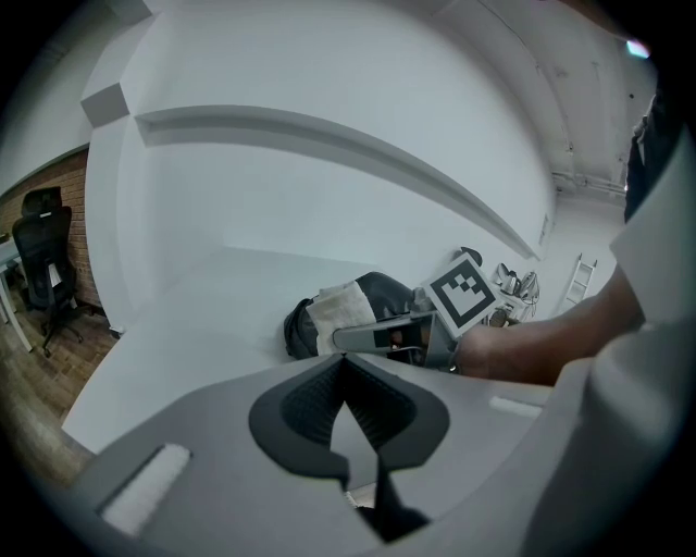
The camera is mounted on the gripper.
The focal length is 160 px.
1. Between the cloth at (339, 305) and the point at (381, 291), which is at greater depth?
the point at (381, 291)
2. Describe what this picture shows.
A wide-angle view past a gripper's dark jaws shows a white surface with a black item and a cream cloth, a person's arm by a second gripper-like device with a black-and-white square marker, and an office chair to the left.
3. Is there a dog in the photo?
No, there is no dog in view.
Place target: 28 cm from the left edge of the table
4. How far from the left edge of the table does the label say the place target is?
28 cm
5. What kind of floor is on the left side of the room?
The floor on the left looks like brown wood.
